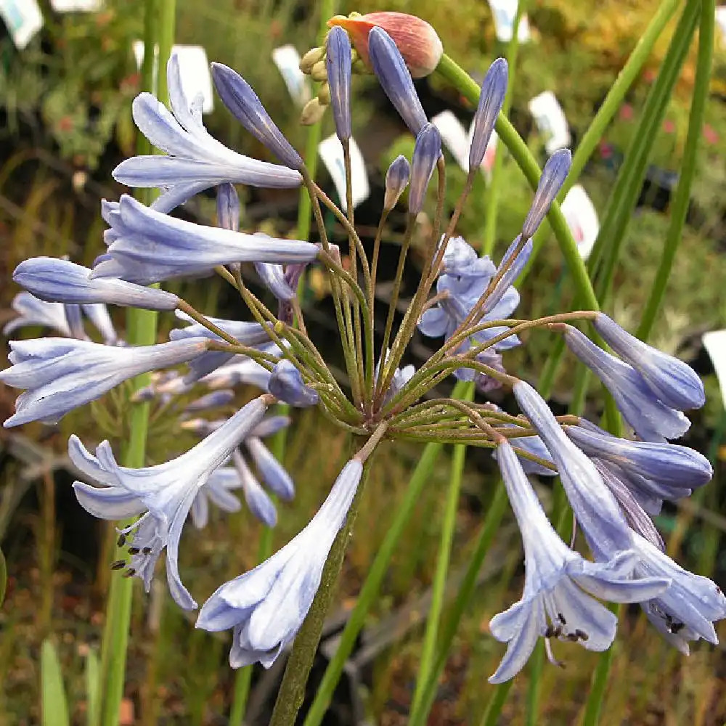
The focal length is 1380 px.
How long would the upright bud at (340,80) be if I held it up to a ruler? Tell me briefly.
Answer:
It measures roughly 2.4 cm.
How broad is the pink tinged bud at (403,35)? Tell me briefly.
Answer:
My estimate is 1.4 cm.
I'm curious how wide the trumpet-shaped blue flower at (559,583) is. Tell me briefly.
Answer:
About 3.1 cm across.
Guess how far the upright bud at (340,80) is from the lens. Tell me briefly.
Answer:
I'd estimate 29.9 cm.
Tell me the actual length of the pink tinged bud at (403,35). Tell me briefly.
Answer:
Looks like 2.6 cm.
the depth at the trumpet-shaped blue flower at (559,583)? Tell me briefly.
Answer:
Approximately 28.5 cm.
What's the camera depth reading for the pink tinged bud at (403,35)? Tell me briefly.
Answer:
It's about 31.4 cm away.
